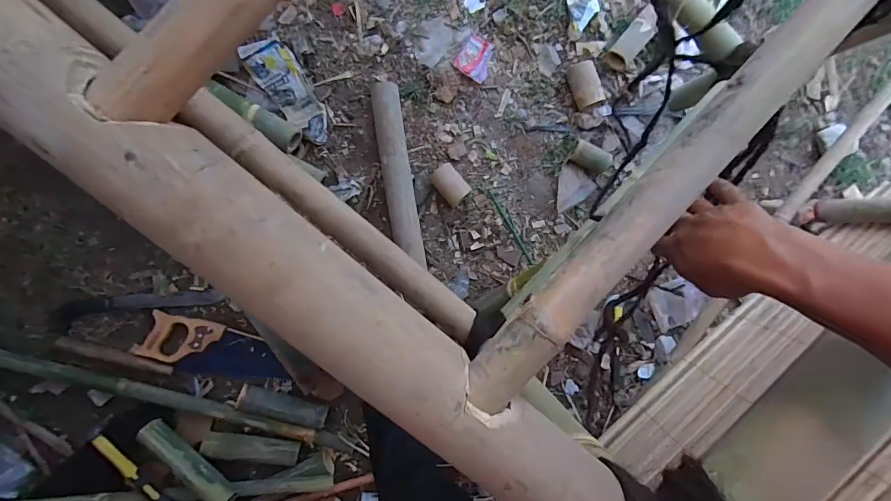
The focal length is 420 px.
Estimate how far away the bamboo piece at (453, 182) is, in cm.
110.2
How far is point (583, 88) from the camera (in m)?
1.05
